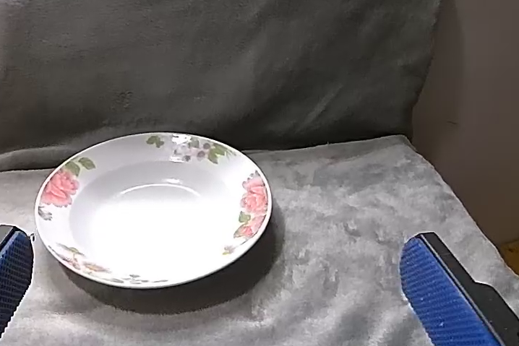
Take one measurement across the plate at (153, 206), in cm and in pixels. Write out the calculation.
Actual size ≈ 17.6 cm
Edge pixels: (34, 218), (273, 203)
Size in pixels = √((273 - 34)² + (218 - 203)²) = 239 px
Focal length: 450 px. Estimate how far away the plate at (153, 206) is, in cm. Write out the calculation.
Distance from the camera = focal length × actual size / size in pixels = 450 × 17.6 / 239 = 33.1 cm
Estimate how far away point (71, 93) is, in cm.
39.1
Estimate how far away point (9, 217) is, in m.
0.341
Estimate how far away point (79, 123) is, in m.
0.411
